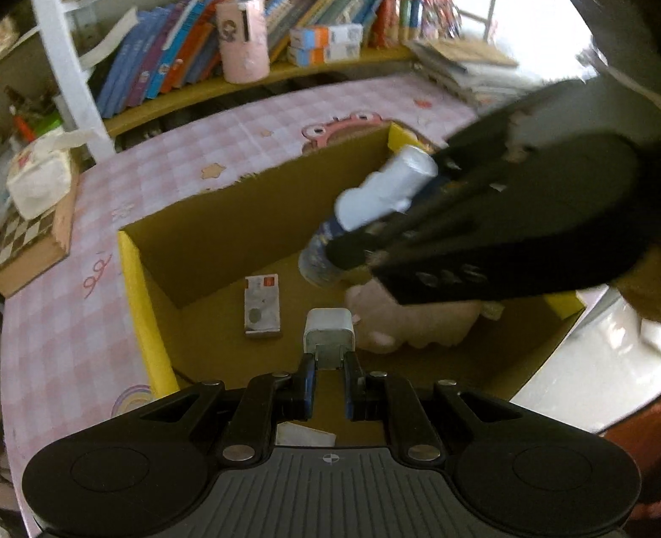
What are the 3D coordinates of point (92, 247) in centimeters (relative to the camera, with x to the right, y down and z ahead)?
(-31.4, -3.2, 32.8)

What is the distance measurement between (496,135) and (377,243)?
0.073 m

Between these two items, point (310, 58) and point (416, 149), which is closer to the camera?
point (416, 149)

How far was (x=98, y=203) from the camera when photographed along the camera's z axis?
376mm

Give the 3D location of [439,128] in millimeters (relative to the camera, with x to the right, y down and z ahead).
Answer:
(186, -243, 480)

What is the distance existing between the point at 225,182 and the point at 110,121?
1.121 ft

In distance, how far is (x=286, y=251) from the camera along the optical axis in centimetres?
30.7

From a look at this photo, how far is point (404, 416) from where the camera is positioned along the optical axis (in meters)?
0.071

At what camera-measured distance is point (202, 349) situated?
0.845ft

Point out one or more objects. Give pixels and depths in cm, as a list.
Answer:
- small carton (261, 307): 26.7 cm
- white charger plug (329, 330): 13.7 cm
- pink plush toy (416, 321): 21.5 cm
- open cardboard box (136, 271): 18.0 cm

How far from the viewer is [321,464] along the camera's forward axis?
0.055 metres

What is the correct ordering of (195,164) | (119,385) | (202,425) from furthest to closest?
(195,164) > (119,385) > (202,425)

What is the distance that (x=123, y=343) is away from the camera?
0.259m

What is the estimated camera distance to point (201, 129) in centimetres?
47.2

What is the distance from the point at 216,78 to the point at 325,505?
0.674m

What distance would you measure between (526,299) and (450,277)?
0.162 meters

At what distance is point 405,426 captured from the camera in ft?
0.218

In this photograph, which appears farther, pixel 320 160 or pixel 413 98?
pixel 413 98
